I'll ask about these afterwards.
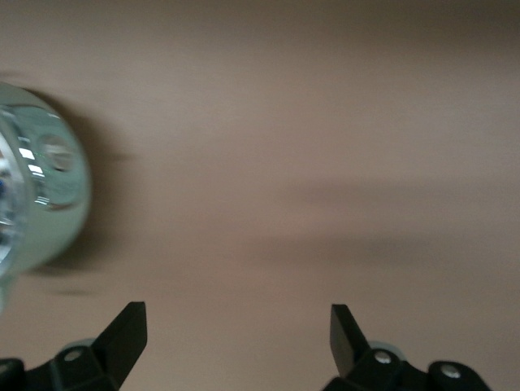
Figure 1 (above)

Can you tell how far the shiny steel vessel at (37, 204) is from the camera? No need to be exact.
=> ~34 cm
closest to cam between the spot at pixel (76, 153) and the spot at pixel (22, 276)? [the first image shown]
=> the spot at pixel (76, 153)
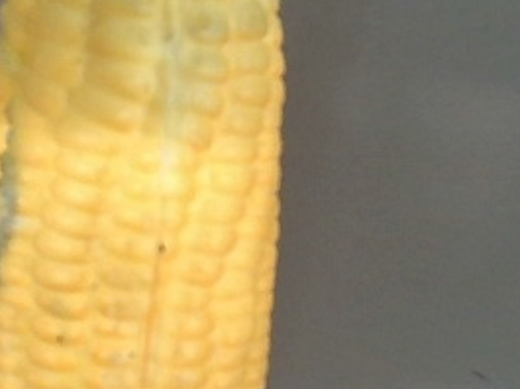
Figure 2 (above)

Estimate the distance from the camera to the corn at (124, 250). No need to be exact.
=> ~11 cm
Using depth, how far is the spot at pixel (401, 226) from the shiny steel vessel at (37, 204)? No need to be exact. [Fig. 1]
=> ~45 cm
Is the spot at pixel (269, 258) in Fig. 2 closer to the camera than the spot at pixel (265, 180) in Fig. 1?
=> yes
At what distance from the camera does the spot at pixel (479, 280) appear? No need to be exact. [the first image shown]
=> ~45 cm
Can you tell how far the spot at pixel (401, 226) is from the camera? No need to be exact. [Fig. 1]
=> ~44 cm
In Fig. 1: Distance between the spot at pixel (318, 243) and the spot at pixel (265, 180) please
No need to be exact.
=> ~12 cm
